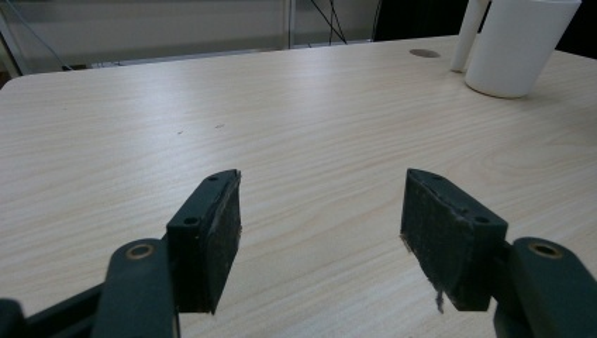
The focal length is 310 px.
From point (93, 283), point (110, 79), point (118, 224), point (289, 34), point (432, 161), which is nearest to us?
point (93, 283)

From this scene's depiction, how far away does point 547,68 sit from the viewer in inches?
17.22

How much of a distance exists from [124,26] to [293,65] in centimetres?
114.3

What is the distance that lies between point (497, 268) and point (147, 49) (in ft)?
4.897

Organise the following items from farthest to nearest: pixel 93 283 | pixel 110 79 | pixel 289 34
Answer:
pixel 289 34, pixel 110 79, pixel 93 283

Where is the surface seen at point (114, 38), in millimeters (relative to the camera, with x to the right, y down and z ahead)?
(-734, -522, 1218)

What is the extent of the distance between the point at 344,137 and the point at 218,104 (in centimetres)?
12.6

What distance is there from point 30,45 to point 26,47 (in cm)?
1.4

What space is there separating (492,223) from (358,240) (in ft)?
0.332

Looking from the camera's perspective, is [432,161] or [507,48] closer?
[432,161]

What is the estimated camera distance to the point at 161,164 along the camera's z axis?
211mm

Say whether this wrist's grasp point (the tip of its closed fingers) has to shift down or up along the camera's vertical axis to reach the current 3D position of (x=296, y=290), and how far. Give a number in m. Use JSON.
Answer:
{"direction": "down", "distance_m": 0.049}

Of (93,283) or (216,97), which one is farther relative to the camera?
(216,97)

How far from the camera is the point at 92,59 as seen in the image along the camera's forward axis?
1.226 metres

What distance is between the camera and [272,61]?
412 mm

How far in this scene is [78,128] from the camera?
0.803 ft

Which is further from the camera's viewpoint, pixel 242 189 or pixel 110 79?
pixel 110 79

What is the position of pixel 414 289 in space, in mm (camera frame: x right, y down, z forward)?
(55, 57, 142)

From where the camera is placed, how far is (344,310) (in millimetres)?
133

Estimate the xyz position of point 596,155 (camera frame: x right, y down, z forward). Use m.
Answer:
(0.244, -0.010, 0.247)

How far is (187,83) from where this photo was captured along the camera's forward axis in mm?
333

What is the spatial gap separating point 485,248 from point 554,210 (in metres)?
0.172

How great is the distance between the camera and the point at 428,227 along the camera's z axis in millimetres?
87

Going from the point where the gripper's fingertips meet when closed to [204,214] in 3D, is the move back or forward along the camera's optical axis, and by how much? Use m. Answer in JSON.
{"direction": "back", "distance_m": 0.040}

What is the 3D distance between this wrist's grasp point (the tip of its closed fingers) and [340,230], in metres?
0.066

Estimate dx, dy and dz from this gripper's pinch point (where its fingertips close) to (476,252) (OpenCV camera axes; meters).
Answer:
(0.031, 0.013, -0.043)

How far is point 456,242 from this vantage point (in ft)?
0.243
